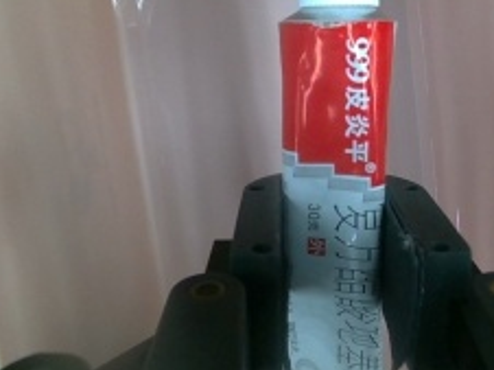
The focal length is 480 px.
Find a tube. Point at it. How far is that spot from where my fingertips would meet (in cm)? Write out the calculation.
Where the fingertips would meet: pixel (325, 213), depth ≈ 11.2 cm
Tube: pixel (335, 36), depth ≈ 8.3 cm
Forward = object depth − fingertip depth = 8.3 − 11.2 = -2.9 cm
Right of the fingertips ≈ 0.0 cm
Down from the fingertips ≈ -3.3 cm
Straight-line distance = √(forward² + right² + down²) = √((-2.9)² + 0.0² + (-3.3)²) = 4.4 cm
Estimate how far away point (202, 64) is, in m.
0.238
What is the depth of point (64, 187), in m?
0.172
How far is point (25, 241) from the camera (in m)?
0.144
